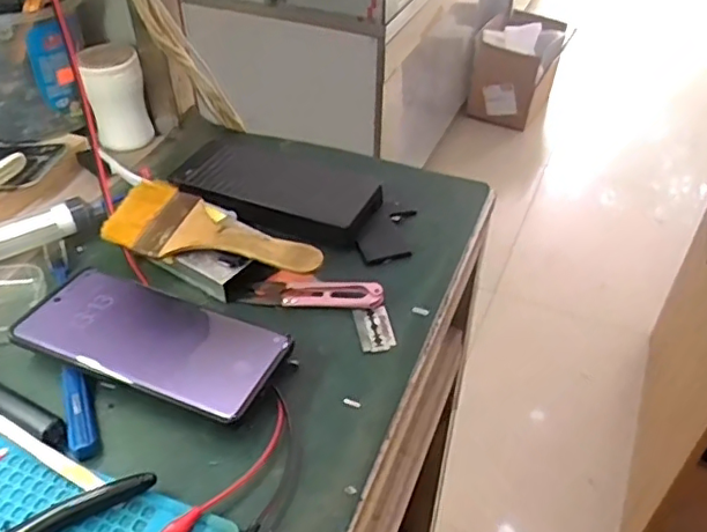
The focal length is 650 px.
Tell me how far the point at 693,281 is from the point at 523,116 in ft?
3.715

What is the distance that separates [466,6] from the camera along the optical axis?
2178 mm

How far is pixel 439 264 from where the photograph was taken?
0.484 meters

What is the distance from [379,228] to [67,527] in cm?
29.4

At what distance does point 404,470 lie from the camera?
532 millimetres

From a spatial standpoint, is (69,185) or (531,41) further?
(531,41)

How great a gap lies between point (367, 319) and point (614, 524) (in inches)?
38.95

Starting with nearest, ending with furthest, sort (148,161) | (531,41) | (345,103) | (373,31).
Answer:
(148,161), (373,31), (345,103), (531,41)

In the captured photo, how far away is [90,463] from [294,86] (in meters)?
1.127

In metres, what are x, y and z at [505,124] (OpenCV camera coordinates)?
(0.502, -0.467, 2.154)

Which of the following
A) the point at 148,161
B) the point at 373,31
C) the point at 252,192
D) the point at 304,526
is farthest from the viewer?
the point at 373,31

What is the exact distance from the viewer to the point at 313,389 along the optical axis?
15.97 inches

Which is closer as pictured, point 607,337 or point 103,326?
point 103,326

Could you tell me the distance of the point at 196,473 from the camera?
36.3 centimetres

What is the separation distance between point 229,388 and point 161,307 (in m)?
0.085

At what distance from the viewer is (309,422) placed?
1.265 ft

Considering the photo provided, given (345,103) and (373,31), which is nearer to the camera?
(373,31)

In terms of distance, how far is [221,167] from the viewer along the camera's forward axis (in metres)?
0.548

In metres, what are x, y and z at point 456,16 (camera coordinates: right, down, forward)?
(0.351, -0.846, 2.217)

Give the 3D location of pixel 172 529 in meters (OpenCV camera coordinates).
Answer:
(-0.092, 0.134, 0.332)

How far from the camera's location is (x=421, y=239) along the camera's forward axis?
20.07 inches

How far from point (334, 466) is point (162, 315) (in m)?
0.153

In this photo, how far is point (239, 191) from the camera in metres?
0.523
